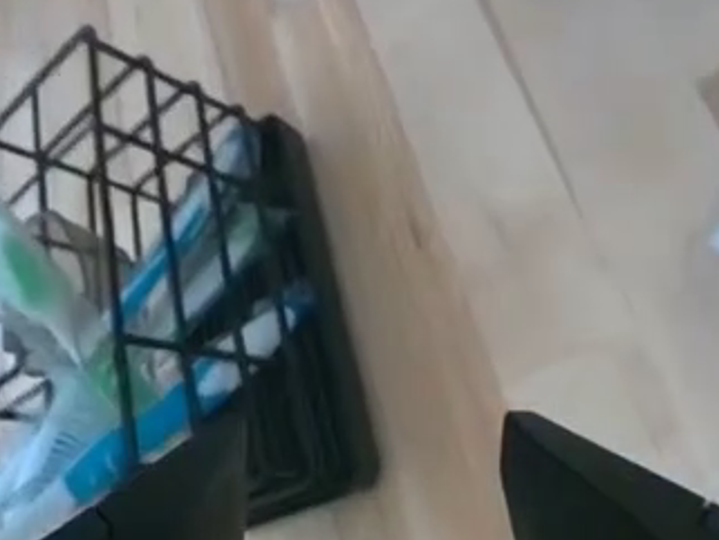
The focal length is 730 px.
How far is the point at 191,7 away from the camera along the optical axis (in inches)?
15.32

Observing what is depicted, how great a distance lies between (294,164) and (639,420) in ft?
0.52

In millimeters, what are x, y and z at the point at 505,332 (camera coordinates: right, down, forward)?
(46, 20, 233)

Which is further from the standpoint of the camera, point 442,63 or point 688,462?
point 442,63

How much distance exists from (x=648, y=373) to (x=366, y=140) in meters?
0.14

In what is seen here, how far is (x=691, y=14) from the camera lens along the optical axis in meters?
0.22

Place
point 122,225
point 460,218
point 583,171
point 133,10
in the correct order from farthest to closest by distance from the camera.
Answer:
1. point 133,10
2. point 122,225
3. point 460,218
4. point 583,171

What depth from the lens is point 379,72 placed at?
0.29 meters

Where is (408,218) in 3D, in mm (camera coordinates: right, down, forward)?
(17, -18, 268)

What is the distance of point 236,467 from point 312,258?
7.37 inches

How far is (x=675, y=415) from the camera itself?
7.75 inches

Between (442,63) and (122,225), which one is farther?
(122,225)

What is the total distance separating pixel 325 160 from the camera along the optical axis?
301 millimetres

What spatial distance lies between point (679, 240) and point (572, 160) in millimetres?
43

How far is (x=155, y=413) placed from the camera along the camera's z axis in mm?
190

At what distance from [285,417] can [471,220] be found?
9.2 centimetres

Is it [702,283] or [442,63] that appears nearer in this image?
[702,283]

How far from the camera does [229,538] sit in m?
0.09

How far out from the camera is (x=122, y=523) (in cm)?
6.7

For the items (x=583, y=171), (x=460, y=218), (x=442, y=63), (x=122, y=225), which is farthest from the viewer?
(x=122, y=225)

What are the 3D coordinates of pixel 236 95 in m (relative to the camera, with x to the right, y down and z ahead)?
(-0.059, -0.083, 0.348)

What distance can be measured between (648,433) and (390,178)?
129mm

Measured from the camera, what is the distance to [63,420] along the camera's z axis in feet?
0.58
